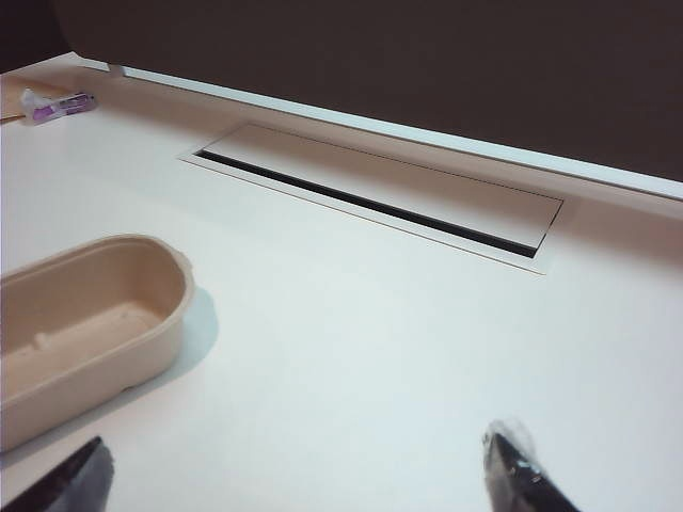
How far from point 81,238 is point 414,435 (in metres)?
0.328

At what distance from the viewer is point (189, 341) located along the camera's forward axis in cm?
32.1

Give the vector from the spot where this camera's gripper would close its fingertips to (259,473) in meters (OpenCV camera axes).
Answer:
(-0.036, 0.074, 0.152)

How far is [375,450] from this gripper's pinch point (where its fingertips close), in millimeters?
173

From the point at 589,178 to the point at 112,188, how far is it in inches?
18.26

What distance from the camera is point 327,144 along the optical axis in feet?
1.792

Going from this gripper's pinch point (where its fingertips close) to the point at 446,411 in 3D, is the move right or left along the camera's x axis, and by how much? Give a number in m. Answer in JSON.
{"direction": "right", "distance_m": 0.064}

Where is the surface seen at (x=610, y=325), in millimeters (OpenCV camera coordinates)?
(170, 46, 316)

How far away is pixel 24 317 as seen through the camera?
31.7cm

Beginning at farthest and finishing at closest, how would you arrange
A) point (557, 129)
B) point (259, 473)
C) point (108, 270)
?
point (557, 129)
point (108, 270)
point (259, 473)

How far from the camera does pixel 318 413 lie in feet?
0.898

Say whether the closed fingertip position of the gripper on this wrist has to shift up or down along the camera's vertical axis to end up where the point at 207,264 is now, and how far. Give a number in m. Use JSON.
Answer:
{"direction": "up", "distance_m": 0.030}

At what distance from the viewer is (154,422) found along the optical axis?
274 mm

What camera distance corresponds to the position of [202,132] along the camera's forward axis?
585mm

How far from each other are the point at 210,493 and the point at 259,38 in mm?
478

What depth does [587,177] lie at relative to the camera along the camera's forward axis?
461mm

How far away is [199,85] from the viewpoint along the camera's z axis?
69.7 centimetres

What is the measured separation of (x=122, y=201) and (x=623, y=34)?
1.478ft

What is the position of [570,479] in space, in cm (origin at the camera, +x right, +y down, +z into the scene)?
(10.9, 11.0, 23.8)

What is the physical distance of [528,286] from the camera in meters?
0.349

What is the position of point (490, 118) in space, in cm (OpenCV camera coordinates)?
(13.5, -12.9, 46.2)

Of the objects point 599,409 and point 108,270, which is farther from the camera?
point 108,270

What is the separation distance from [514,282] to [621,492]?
0.153 metres

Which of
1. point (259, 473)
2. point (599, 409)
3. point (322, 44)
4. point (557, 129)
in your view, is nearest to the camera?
point (259, 473)

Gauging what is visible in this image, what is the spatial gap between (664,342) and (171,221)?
1.272 ft

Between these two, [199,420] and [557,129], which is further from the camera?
[557,129]

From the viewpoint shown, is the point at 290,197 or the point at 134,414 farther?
the point at 290,197
